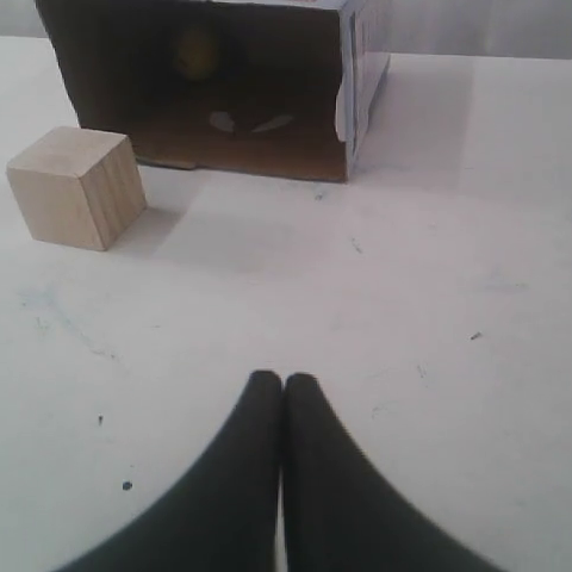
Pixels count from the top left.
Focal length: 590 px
1. What's the straight-line gap from fingertip to the box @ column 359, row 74? No need to be exact.
Roughly 38cm.
2. I'd like the distance from the camera to the cube. No need to be exact.
Roughly 38cm.
3. Do you need to move left to be aligned with the cube?
Yep.
